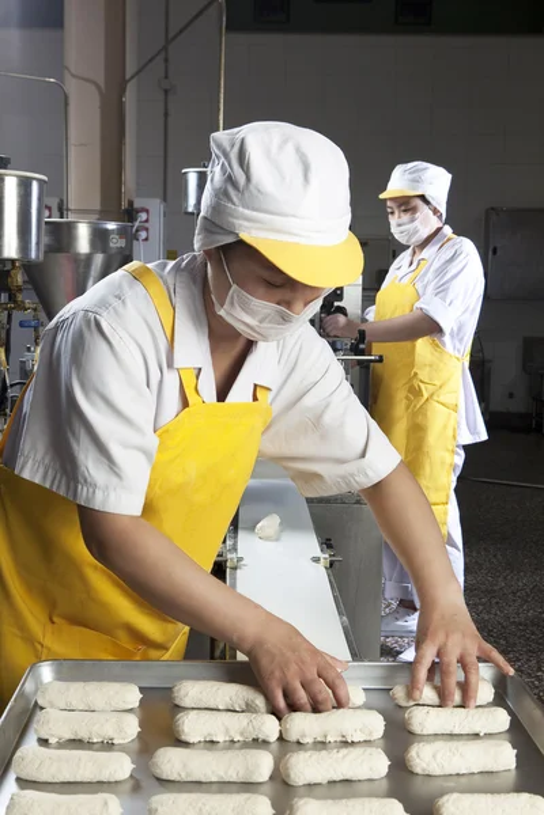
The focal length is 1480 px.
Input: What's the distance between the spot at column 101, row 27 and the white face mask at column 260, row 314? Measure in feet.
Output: 13.7 ft.
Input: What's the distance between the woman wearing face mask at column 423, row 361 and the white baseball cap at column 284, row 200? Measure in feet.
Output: 7.7 ft.
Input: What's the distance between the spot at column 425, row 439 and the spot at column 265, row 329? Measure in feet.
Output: 7.1 ft.
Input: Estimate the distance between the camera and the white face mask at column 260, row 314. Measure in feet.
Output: 6.3 ft.
